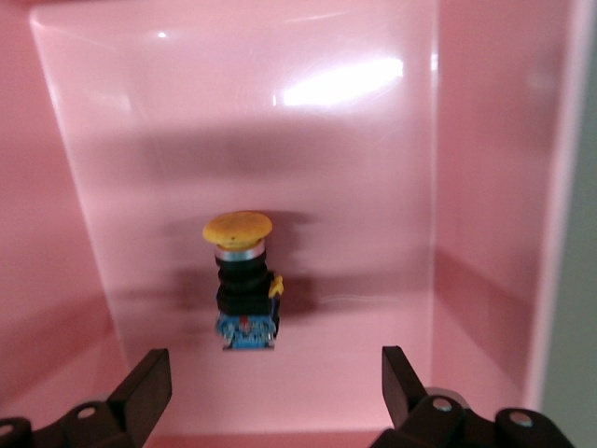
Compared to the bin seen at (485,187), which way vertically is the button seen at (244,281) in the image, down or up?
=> down
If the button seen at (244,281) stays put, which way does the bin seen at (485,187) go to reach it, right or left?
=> left
